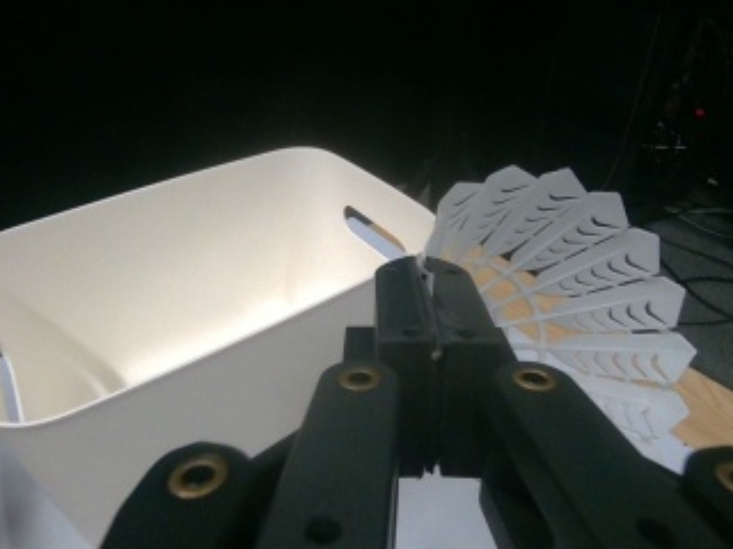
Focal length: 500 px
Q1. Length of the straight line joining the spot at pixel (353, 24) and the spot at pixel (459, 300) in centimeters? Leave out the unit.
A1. 131.8

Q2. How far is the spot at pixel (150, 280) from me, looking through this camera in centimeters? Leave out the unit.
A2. 38.7

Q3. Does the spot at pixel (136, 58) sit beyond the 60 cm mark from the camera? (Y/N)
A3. Y

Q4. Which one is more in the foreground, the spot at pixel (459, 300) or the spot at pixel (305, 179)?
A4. spot at pixel (459, 300)

